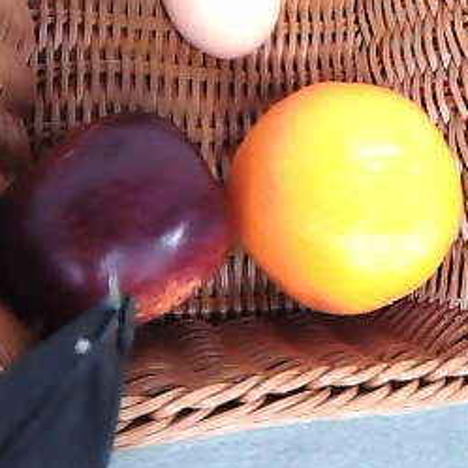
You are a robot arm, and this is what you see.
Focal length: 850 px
required jaw opening for the dark purple fruit near [121, 200] (cm): 6.8
the wicker basket near [46, 34] distance to camera (cm): 30.4
range the wicker basket near [46, 34] to the dark purple fruit near [121, 200] (cm): 9.6
